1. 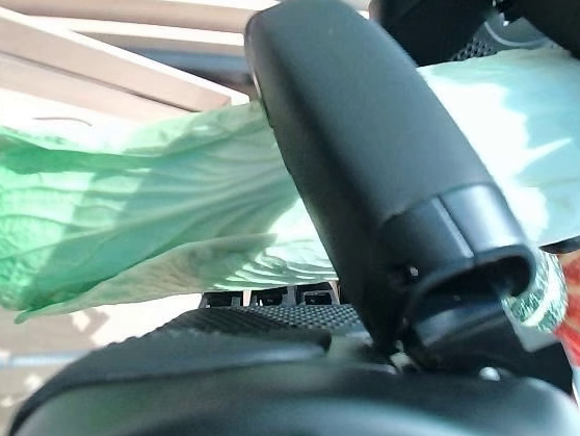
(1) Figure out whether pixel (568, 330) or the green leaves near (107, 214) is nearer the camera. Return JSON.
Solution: {"result": "green leaves near (107, 214)"}
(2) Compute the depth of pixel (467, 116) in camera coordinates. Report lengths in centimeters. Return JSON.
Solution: {"result_cm": 9.1}
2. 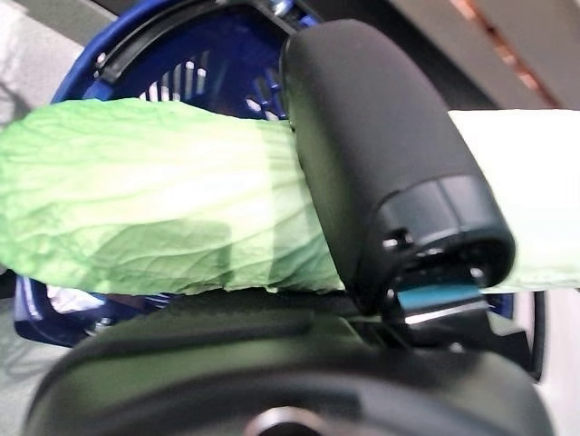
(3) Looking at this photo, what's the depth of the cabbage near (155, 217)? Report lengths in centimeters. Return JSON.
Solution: {"result_cm": 9.4}
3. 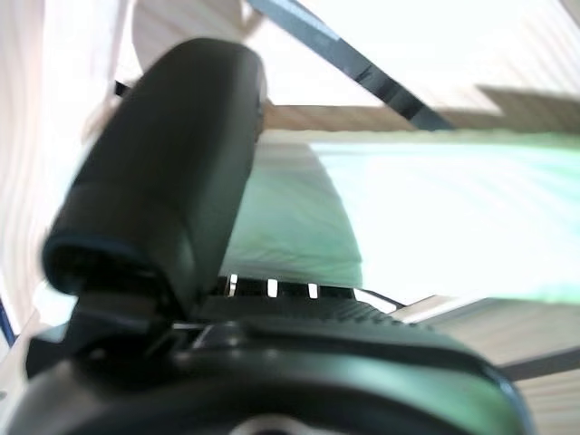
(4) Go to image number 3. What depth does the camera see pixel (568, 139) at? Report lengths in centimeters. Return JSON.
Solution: {"result_cm": 13.4}
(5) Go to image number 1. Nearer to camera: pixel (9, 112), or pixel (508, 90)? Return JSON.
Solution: {"result": "pixel (508, 90)"}
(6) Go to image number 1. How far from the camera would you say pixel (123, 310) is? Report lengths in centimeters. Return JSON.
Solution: {"result_cm": 38.6}
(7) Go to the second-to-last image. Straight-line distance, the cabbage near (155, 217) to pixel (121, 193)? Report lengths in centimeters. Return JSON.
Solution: {"result_cm": 1.5}
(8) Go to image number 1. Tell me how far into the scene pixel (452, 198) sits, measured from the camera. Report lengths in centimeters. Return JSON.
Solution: {"result_cm": 5.3}
